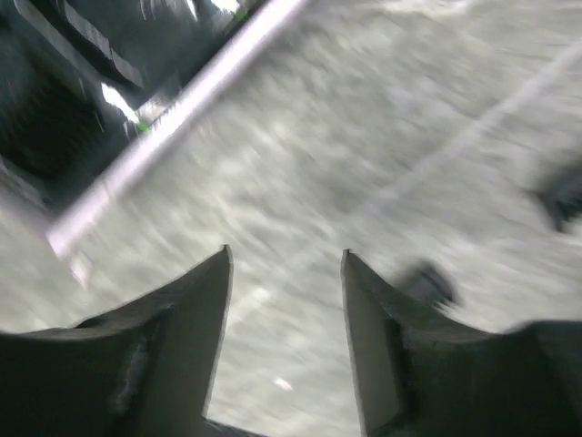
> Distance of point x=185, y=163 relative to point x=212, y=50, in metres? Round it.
about 0.09m
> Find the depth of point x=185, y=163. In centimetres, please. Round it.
about 21cm
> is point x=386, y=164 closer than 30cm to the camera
yes
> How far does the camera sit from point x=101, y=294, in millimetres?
about 256mm
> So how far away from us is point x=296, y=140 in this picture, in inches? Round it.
about 8in
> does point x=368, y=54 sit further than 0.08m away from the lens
yes
